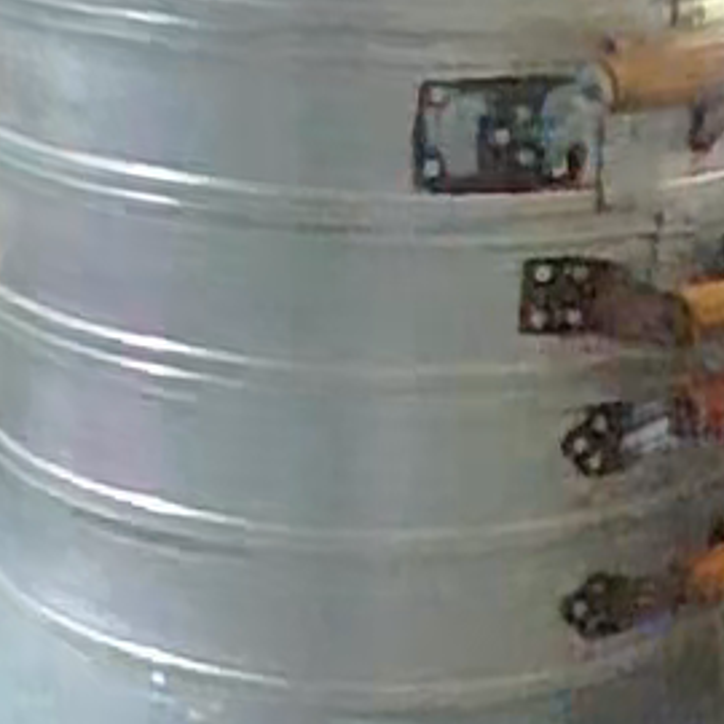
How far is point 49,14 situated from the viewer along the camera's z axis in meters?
1.035

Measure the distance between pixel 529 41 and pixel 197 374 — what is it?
10.48 inches

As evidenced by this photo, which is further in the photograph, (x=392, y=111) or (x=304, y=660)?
(x=304, y=660)

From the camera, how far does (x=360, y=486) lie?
1036 mm

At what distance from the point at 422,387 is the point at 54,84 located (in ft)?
0.839

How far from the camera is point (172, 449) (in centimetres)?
104.7

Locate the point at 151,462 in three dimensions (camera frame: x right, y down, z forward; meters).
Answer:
(-0.118, 0.057, 1.062)

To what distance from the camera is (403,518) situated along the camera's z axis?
1.039m

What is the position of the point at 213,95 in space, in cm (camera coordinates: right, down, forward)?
(-7.9, -14.2, 100.1)

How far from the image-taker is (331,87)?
96.4cm

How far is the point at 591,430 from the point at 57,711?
1.242 feet

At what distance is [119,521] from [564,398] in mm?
272

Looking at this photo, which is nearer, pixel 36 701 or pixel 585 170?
pixel 585 170

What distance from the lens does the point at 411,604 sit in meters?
1.061

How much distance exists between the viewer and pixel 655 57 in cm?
94.3

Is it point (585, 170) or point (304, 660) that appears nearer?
point (585, 170)

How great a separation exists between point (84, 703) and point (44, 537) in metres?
0.104

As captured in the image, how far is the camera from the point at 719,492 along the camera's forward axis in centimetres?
103.9

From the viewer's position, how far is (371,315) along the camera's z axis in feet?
3.274

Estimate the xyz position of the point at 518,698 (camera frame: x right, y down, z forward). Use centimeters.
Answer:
(9.3, 20.0, 110.4)

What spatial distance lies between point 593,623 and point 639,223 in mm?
236
